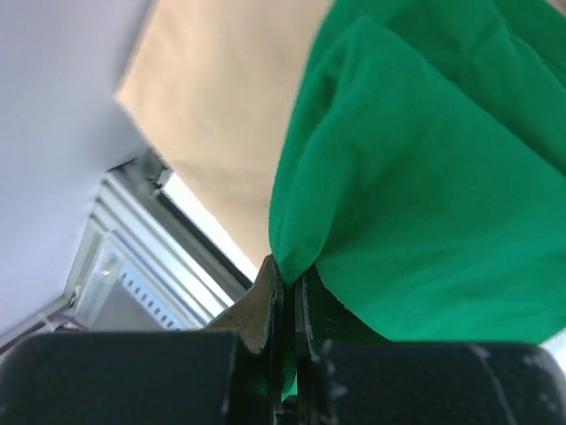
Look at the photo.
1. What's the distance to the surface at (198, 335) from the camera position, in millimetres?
34 mm
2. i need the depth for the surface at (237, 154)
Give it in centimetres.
25.9 cm
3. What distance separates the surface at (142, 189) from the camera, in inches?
14.8 in
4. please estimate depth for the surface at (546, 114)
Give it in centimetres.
15.4 cm
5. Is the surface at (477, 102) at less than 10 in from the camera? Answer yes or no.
yes
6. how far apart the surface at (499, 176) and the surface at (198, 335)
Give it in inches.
6.4 in
